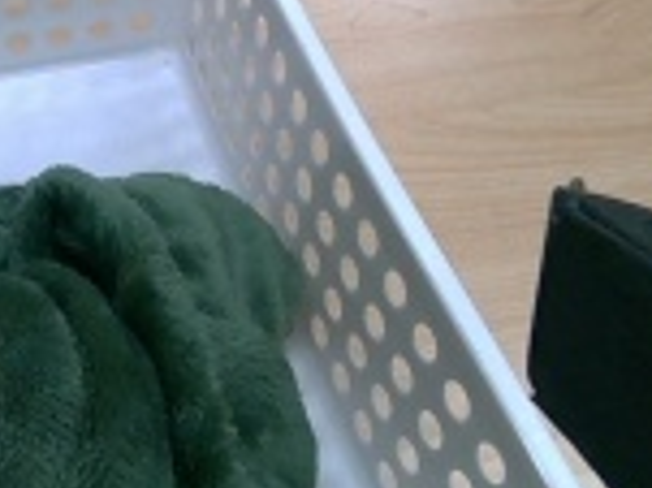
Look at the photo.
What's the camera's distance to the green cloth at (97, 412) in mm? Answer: 150
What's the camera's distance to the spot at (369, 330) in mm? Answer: 235
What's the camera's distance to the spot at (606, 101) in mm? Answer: 360
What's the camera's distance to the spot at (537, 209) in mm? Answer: 325
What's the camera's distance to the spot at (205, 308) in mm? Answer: 223
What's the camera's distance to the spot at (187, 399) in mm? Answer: 177
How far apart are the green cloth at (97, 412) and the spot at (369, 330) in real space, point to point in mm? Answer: 97
